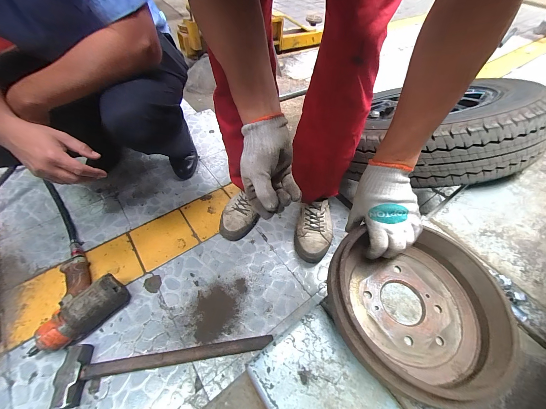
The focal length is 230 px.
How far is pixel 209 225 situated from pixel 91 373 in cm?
39.8

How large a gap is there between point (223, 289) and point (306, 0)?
8.535 feet

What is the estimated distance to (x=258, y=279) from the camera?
617 mm

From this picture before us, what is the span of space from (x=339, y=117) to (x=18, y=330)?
0.799 meters

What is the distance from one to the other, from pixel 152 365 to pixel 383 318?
455 millimetres

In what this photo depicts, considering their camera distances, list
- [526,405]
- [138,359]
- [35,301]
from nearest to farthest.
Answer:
[526,405], [138,359], [35,301]

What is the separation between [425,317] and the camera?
1.239ft

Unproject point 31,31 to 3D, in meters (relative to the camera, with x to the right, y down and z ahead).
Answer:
(-0.405, -0.289, 0.390)

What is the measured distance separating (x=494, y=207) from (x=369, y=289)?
391 millimetres

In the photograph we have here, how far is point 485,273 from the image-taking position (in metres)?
0.363

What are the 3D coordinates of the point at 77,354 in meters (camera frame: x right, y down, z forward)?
(-0.384, 0.295, 0.457)

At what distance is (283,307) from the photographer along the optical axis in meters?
0.578

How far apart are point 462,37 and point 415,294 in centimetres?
37.3

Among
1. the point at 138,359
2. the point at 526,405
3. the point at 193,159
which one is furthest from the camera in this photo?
the point at 193,159

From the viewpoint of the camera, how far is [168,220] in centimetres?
70.6

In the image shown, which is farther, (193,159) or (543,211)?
(193,159)

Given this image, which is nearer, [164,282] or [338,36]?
[338,36]

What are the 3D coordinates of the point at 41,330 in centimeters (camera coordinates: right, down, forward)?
(-44.6, 24.4, 44.8)

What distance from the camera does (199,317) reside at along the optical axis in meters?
0.550

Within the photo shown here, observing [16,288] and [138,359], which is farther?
[16,288]

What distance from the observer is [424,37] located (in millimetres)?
304

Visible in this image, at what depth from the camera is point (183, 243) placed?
0.666 metres

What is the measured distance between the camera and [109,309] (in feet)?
1.689
